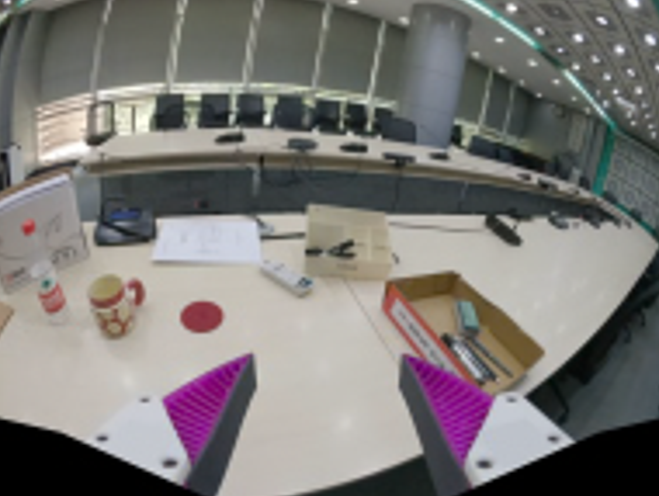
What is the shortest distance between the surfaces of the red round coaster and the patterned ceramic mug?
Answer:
8.4 cm.
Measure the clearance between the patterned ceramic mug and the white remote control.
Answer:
28.5 cm.
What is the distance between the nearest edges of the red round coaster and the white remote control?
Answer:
15.2 cm.
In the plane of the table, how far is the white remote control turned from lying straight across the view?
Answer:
33 degrees.
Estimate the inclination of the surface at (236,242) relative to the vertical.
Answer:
89 degrees.
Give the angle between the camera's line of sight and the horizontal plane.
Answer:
29 degrees.
